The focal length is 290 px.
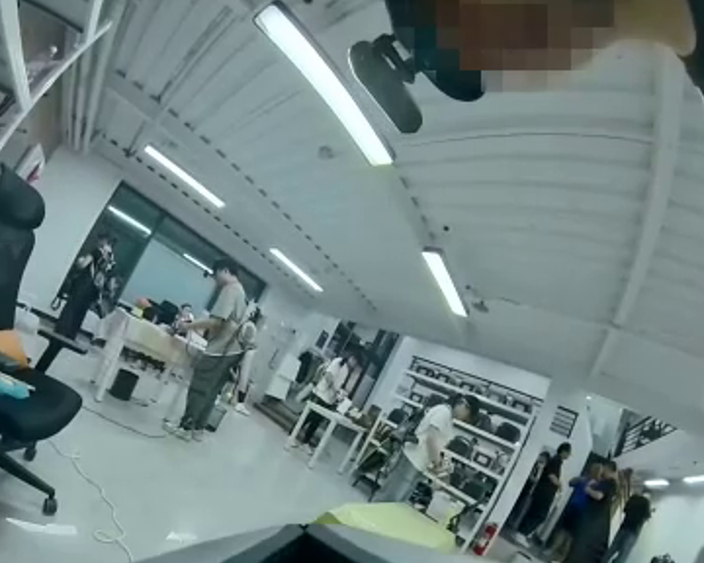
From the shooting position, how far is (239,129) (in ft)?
9.129

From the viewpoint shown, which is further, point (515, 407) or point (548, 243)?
point (515, 407)

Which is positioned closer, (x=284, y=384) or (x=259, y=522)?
(x=259, y=522)

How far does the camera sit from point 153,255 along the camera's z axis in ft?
12.658

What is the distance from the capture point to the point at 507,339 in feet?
12.854

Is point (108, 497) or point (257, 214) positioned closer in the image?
point (108, 497)

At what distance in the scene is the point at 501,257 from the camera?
280.0 centimetres

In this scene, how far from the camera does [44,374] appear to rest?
2.509 feet

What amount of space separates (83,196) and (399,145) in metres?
4.181

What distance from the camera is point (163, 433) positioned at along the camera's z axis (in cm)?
177.7

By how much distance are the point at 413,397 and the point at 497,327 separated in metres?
1.470

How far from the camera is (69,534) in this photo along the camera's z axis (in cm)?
46.6

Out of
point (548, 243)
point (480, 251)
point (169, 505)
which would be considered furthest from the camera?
point (480, 251)

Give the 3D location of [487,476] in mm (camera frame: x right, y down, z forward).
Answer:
(1732, 2165, 2921)

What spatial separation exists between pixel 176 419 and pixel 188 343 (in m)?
0.791

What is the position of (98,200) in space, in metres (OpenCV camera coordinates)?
(-3.519, -1.444, 3.463)

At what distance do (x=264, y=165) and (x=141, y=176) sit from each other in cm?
225.6

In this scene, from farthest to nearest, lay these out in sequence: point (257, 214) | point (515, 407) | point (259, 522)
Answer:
point (257, 214) > point (515, 407) > point (259, 522)

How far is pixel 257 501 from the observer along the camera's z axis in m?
1.507

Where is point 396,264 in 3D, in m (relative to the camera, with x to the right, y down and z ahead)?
(0.550, -0.213, 3.848)

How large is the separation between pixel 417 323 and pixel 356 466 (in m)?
2.218

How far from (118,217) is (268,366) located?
3.274 meters

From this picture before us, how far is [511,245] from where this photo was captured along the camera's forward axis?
2.620m
